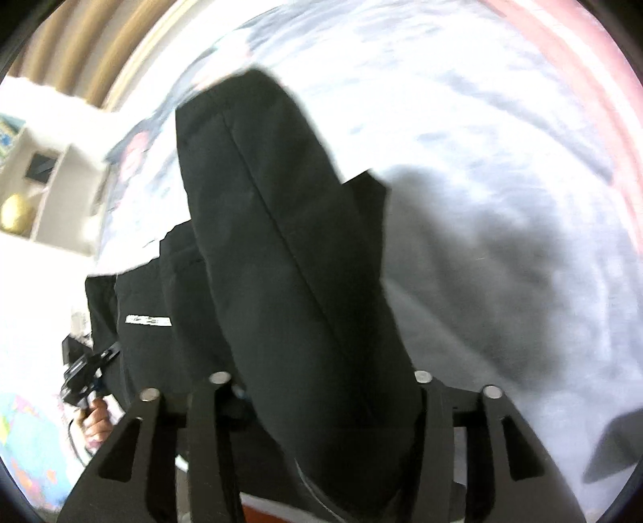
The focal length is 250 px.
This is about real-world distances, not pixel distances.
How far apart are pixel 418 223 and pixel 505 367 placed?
13.5 cm

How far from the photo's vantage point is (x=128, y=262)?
1.762 ft

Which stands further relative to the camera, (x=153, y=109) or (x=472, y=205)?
(x=153, y=109)

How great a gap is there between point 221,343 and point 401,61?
0.364 m

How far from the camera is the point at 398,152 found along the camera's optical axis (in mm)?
209

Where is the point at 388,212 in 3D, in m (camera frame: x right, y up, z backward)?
(0.058, 0.047, -0.204)

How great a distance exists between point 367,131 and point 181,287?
0.237 m

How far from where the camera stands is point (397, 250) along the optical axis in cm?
19.4

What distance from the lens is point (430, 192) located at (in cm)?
18.8

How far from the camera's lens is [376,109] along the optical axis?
23.0 cm

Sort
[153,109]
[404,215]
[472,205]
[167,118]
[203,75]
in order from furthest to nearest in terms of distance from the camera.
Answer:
[153,109] > [167,118] > [203,75] > [404,215] > [472,205]

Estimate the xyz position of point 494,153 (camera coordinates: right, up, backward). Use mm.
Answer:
(151, 99, -160)

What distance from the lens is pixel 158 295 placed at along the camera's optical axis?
21.5 cm

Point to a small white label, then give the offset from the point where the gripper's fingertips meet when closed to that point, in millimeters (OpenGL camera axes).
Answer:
(148,321), offset (-184, -20, -81)

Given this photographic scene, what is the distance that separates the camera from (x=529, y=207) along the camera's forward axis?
141 mm

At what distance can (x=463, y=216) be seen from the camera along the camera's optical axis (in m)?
0.170

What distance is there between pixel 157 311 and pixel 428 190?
0.913 ft

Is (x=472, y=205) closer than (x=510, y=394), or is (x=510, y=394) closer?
(x=510, y=394)
